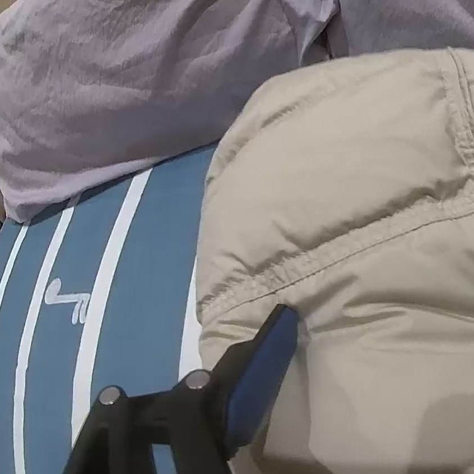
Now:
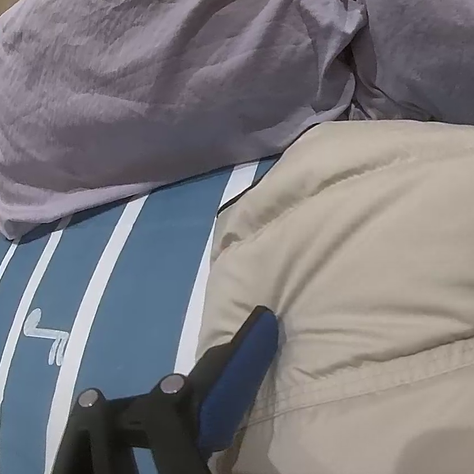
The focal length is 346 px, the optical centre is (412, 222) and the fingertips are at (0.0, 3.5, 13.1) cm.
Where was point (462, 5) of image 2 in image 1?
out of view
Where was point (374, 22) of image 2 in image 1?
[345, 10]
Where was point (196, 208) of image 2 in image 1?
[196, 176]
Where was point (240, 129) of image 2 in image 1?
[231, 108]
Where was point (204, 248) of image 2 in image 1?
[205, 210]
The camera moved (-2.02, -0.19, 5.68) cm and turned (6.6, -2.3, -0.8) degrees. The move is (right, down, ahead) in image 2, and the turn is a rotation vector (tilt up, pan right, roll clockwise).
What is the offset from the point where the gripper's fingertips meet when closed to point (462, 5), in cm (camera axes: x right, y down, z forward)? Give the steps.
Match in image 1: out of view, so can't triangulate
Depth ≈ 25.3 cm
Right of the camera ≈ 4.3 cm
Down from the camera ≈ -18.6 cm
From the fingertips = (right, down, depth) - fingertips = (4.3, -18.6, 25.3) - (0.0, 3.5, 13.1) = (4.3, -22.1, 12.2) cm
Between the fingers? no
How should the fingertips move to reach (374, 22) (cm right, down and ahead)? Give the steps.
Match in image 1: (345, 10)
Lens distortion: too large to triangulate
Depth ≈ 27.8 cm
Right of the camera ≈ -3.5 cm
Down from the camera ≈ -18.4 cm
From the fingertips = (right, down, depth) - fingertips = (-3.5, -18.4, 27.8) - (0.0, 3.5, 13.1) = (-3.5, -21.9, 14.7) cm
Between the fingers? no
